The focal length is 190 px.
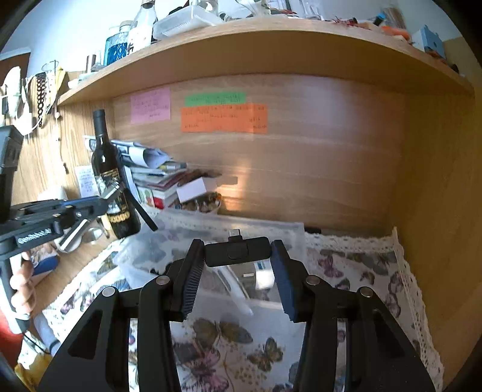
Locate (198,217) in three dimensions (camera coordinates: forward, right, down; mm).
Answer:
(379, -79, 36)

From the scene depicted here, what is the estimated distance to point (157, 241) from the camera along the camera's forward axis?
349 mm

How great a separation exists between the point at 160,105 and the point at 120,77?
0.181m

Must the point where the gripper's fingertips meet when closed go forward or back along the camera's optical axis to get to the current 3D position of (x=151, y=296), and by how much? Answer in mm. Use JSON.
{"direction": "back", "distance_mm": 66}

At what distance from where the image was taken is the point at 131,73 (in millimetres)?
211

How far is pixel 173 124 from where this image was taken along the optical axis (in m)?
0.410

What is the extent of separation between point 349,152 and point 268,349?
0.369 metres

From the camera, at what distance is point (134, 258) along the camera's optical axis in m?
0.302

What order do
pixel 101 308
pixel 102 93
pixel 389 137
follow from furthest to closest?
1. pixel 102 93
2. pixel 389 137
3. pixel 101 308

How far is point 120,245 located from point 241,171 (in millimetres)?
315

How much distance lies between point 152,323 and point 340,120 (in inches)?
15.58

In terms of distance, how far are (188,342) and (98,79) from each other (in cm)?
39.6

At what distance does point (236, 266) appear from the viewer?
0.989ft

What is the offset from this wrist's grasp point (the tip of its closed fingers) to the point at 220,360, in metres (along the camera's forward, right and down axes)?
(0.028, -0.020, 0.150)

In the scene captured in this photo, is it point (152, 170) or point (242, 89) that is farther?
point (152, 170)

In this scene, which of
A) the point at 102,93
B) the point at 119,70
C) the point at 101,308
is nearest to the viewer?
the point at 101,308

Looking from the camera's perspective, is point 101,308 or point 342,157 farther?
point 342,157

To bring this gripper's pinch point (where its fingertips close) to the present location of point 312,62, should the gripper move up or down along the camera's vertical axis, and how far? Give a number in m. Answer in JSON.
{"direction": "up", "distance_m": 0.236}

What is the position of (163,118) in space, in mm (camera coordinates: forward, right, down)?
(409, -185, -204)

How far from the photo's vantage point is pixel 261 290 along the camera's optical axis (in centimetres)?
25.3

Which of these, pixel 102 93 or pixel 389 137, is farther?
pixel 102 93

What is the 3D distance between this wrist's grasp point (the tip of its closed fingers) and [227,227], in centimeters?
26.0

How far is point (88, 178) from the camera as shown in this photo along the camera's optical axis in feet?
1.180

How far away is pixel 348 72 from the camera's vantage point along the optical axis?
211 millimetres

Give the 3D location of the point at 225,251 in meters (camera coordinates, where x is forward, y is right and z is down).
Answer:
(0.118, -0.008, 0.033)

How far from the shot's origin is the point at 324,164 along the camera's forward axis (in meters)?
0.351

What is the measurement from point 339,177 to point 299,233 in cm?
17.8
